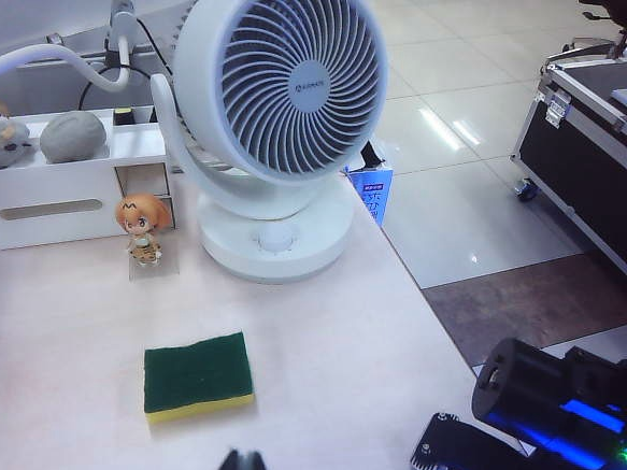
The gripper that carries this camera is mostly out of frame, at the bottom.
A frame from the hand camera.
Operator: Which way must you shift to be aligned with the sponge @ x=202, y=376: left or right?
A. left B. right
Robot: A.
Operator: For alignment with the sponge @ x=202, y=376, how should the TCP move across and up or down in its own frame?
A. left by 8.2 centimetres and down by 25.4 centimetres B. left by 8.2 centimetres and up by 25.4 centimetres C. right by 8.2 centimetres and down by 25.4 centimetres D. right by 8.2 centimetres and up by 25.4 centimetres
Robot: A.
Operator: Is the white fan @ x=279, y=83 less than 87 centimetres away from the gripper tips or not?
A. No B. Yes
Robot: B.
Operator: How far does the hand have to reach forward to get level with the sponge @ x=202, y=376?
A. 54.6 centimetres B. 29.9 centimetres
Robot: B.
